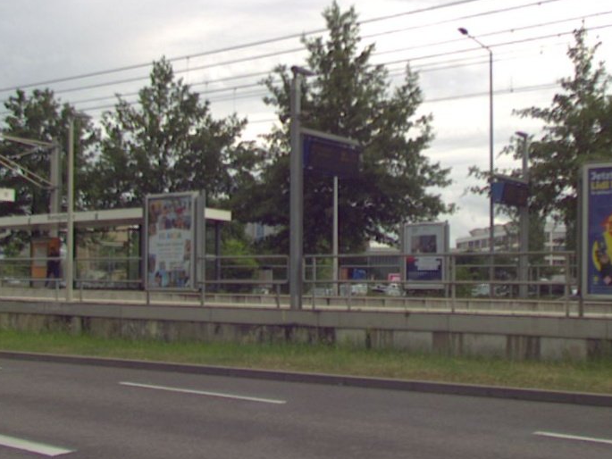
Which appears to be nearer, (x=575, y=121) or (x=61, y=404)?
(x=61, y=404)

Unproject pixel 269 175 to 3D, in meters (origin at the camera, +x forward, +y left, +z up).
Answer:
(43.60, 1.83, 2.54)

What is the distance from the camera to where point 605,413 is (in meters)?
9.18

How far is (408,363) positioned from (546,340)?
1.95 meters

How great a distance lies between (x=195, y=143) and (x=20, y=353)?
3078 centimetres

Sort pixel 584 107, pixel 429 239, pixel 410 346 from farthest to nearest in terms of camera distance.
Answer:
1. pixel 584 107
2. pixel 429 239
3. pixel 410 346

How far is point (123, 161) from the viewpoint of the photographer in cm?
4641

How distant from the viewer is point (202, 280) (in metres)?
16.8

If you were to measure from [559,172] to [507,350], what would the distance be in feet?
78.6

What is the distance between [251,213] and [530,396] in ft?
105

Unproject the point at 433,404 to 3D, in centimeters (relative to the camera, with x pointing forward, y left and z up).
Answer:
(1021, -146, -195)

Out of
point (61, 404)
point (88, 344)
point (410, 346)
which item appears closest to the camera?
point (61, 404)

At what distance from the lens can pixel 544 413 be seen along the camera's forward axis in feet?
30.5

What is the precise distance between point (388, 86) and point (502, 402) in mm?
36197

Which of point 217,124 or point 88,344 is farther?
point 217,124

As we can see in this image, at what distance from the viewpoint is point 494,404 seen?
10.0 m

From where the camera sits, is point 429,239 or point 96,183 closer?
point 429,239

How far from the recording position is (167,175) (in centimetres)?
4629

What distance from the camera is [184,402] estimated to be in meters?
10.4

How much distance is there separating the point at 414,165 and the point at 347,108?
4.14m

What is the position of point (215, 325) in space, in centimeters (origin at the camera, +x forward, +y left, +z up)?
(1617, 165, -171)

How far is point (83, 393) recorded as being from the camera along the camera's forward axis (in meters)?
11.2

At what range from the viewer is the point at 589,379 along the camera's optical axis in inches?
426
